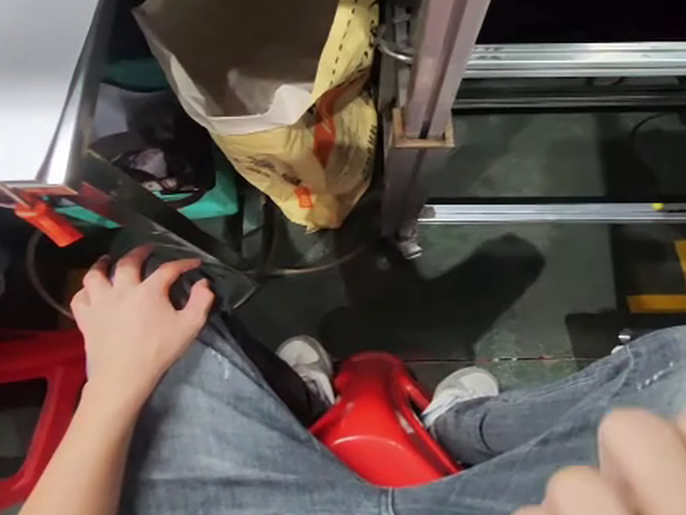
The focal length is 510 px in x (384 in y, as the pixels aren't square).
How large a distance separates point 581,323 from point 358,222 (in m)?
0.54

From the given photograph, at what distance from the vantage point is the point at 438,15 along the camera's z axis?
323 millimetres

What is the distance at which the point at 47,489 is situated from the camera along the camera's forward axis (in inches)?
14.57

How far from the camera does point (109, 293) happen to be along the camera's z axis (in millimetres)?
442

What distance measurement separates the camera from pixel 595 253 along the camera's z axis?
1.10 meters

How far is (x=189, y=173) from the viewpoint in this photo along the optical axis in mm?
931

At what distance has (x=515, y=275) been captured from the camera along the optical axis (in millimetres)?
1098

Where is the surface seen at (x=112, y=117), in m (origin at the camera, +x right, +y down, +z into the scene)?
(-0.487, -0.396, 1.030)

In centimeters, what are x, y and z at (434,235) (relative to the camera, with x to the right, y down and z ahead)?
(20.5, -6.9, 111.6)

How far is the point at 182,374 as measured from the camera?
45.0 centimetres

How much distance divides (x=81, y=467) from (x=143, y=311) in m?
0.14

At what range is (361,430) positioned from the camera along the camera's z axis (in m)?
0.57

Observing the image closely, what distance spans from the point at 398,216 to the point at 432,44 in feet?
1.66

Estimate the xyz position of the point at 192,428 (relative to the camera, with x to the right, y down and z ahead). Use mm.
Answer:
(-119, 178, 428)

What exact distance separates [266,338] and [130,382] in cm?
74.9

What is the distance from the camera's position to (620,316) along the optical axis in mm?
1087
